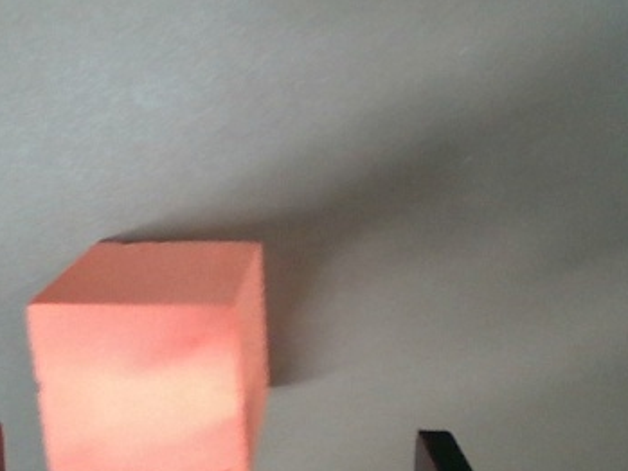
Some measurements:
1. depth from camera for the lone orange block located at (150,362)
0.201 meters
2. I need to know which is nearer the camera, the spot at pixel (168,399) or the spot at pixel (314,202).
The spot at pixel (168,399)
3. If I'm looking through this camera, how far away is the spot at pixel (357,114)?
0.237 meters
